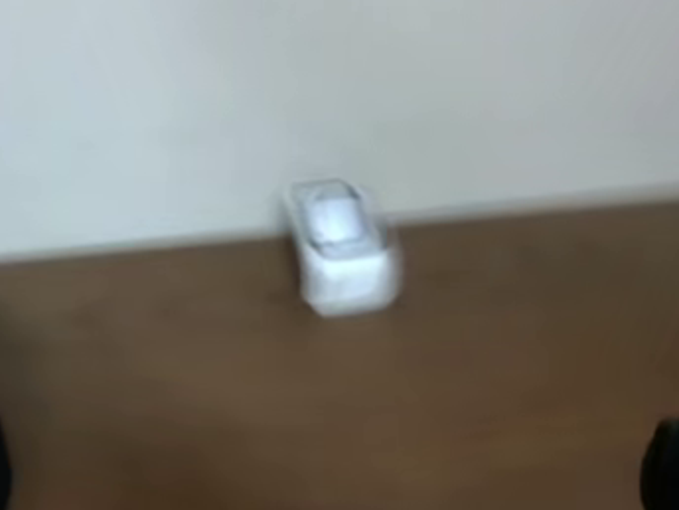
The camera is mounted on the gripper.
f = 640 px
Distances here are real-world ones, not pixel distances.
### Compute the norm of the vector from the spot at pixel (251, 350) to the spot at pixel (235, 505). Roughly is fine. Reply in plain English.
It comes to 16 cm.

### Compute the norm of the vector from the spot at pixel (350, 467) to the spot at pixel (518, 425). Roughly is fine. Reply in plain English.
It comes to 17 cm.

### Compute the norm of the vector from the spot at pixel (174, 66) to the spot at pixel (526, 137). Roughly is fine. Reply in plain English.
It comes to 43 cm.

### The spot at pixel (526, 137) vs the spot at pixel (251, 350): is the first one nearer the camera? Reply YES or NO.
NO

### Which is the far one, the spot at pixel (235, 505) or the spot at pixel (328, 317)? Reply in plain English.
I think the spot at pixel (328, 317).

